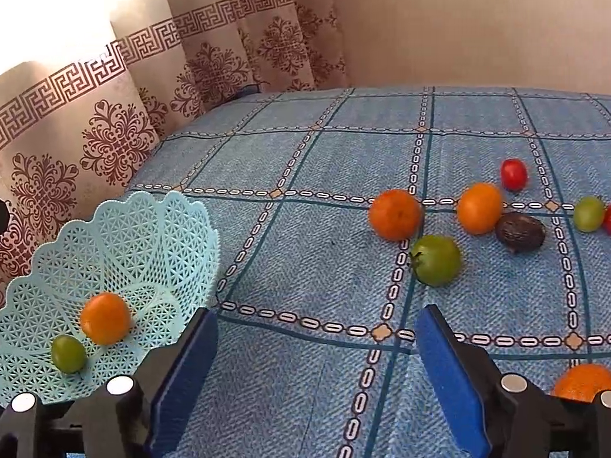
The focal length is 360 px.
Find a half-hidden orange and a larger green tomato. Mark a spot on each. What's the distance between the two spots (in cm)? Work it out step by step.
Half-hidden orange: pixel (584, 383), depth: about 12.6 cm
Larger green tomato: pixel (436, 259), depth: about 21.8 cm
Difference in the image plane: about 7.7 cm
Depth difference = 21.8 - 12.6 = 9.2 cm
Straight-line distance = sqrt(difference in the image plane^2 + depth difference^2) = sqrt(7.7^2 + 9.2^2) = 12.0 cm
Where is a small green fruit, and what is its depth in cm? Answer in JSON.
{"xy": [589, 213], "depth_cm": 21.9}
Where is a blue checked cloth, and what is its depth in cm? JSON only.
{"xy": [320, 447], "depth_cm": 16.5}
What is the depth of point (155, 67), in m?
0.505
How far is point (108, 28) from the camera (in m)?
0.386
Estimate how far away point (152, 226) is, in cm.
29.1
